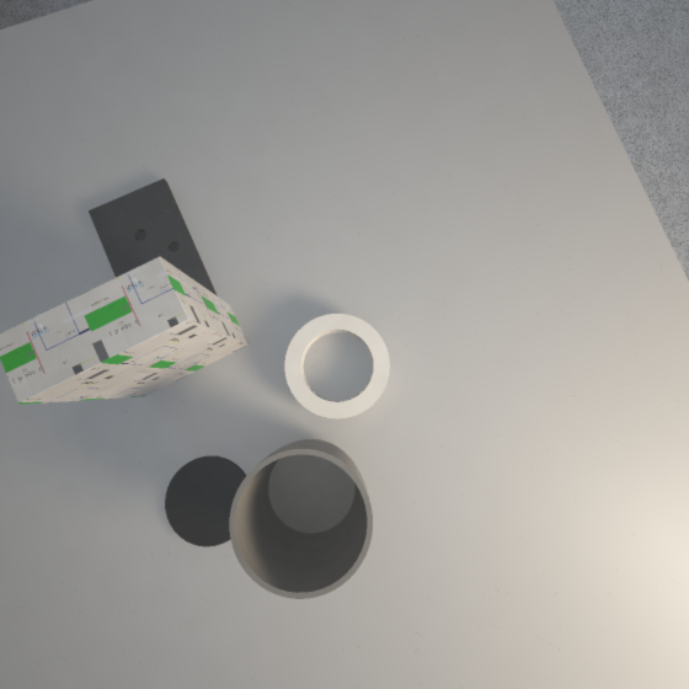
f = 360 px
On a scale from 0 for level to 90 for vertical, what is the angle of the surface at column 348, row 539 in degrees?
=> 86
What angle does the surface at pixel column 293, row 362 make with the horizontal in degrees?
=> 0
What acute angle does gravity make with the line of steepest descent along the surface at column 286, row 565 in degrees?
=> 2
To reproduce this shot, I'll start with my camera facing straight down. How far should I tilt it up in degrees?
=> 6
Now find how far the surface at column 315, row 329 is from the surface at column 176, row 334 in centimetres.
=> 15.2
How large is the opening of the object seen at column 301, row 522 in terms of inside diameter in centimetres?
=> 10.5
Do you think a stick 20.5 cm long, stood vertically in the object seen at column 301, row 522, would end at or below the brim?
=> no
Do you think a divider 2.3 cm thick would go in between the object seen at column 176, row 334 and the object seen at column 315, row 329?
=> yes
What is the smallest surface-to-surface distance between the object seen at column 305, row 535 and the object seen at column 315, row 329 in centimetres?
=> 2.3
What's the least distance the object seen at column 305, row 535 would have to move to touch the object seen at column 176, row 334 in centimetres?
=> 11.2
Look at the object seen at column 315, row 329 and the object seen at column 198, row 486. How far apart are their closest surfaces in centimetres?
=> 9.6
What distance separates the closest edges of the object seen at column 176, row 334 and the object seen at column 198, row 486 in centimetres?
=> 8.5
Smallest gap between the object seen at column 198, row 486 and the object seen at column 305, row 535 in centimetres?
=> 1.3
